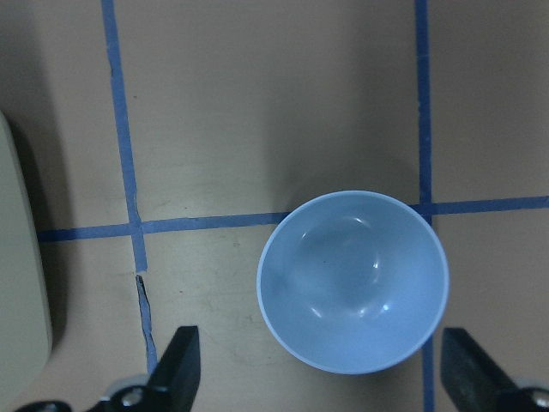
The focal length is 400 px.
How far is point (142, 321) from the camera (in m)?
0.35
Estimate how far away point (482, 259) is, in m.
0.34
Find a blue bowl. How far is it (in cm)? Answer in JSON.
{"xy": [353, 281], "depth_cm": 32.6}
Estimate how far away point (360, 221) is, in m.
0.31
